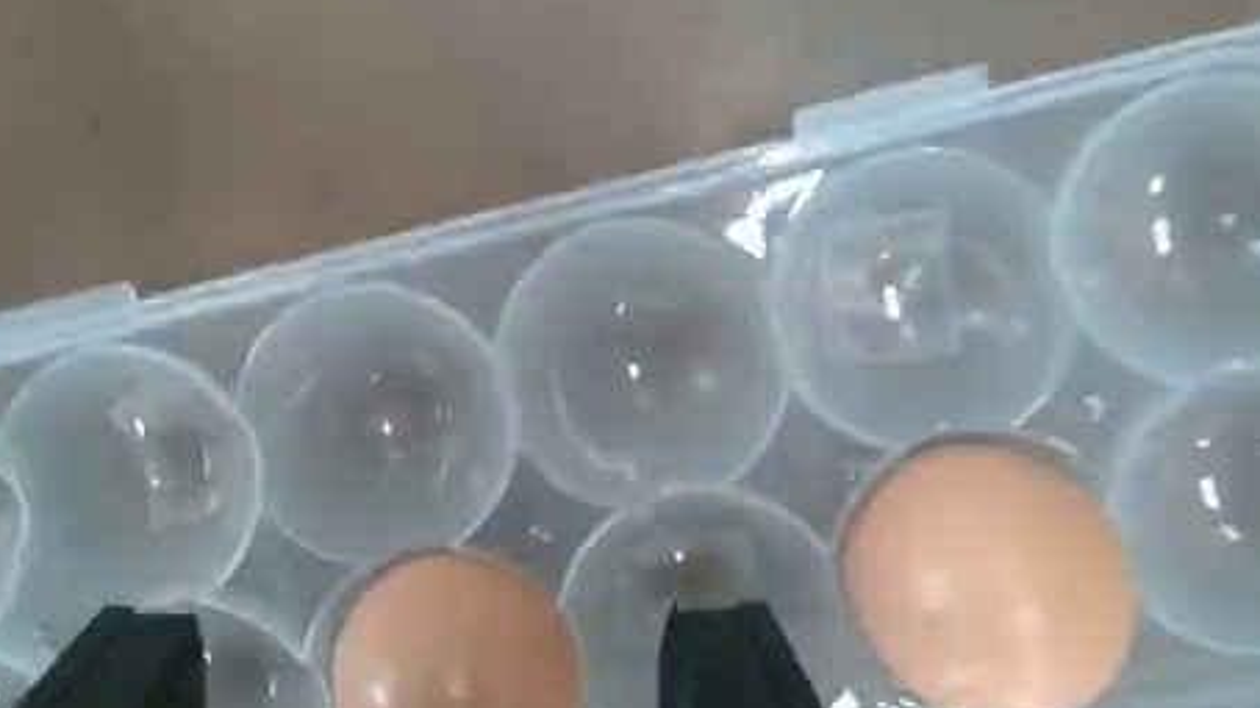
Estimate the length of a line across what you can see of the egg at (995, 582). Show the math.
Real size ≈ 4.0 cm
Edge pixels: (878, 651), (1103, 519)
Size in the image = √((1103 − 878)² + (651 − 519)²) = 261 px
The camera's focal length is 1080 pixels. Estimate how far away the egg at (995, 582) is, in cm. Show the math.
Depth = focal length × real size ÷ size in the image = 1080 × 4.0 ÷ 261 = 16.6 cm
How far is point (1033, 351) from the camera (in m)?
0.181
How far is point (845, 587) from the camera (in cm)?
18.3
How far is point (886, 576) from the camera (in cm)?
17.1
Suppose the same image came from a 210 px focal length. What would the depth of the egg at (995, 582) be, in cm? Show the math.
Depth = focal length × real size ÷ size in the image = 210 × 4.0 ÷ 261 = 3.2 cm
